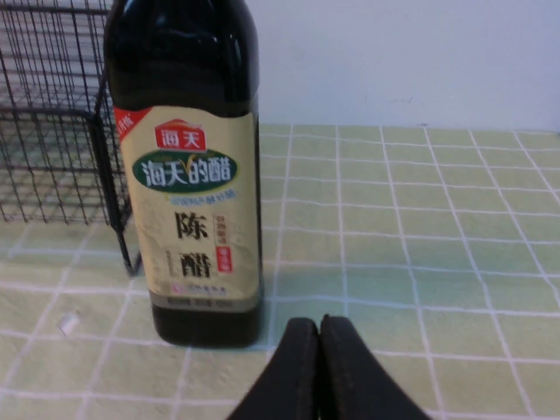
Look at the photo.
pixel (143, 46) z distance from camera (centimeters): 21.2
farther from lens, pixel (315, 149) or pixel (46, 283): pixel (315, 149)
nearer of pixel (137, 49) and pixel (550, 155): pixel (137, 49)
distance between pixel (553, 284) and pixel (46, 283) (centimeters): 34.8
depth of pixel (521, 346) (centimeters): 31.7
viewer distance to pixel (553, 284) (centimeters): 36.3
